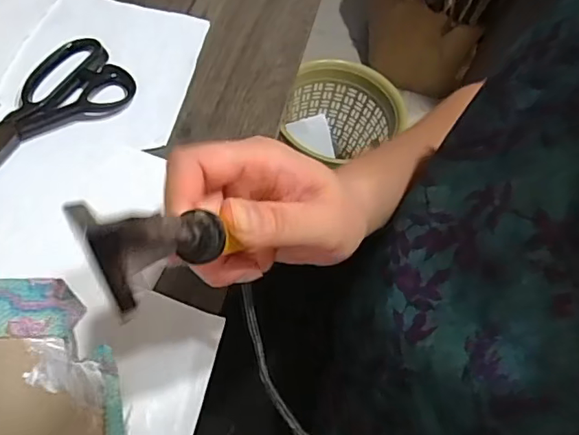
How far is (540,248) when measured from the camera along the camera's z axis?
0.255 metres

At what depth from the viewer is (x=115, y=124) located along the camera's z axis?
1.321ft

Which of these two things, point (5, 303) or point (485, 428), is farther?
point (485, 428)

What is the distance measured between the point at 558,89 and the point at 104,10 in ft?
1.206

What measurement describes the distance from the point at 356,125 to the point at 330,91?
0.096m

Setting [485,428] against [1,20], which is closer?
[485,428]

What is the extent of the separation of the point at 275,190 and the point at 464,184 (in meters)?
0.107

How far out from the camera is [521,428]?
8.80 inches

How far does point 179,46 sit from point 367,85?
69.6cm

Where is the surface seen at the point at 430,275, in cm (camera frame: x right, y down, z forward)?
(7.2, 2.9, 29.5)

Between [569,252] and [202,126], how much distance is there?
272 millimetres

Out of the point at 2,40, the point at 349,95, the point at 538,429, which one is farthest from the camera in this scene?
the point at 349,95

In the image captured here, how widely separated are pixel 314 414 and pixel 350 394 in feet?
0.201

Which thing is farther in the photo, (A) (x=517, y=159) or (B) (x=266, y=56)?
(B) (x=266, y=56)

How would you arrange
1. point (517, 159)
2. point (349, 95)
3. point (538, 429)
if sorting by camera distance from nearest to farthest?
point (538, 429), point (517, 159), point (349, 95)

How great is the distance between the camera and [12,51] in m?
0.424

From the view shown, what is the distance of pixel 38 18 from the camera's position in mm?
446

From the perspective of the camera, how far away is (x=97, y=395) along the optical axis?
0.136 m

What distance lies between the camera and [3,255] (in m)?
0.348

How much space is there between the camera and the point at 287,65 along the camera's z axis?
464 mm

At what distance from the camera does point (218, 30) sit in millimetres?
473

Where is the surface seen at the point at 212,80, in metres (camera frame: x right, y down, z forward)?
(-0.065, -0.115, 0.443)

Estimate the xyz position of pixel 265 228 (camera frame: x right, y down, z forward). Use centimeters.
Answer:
(-1.1, 0.4, 22.7)
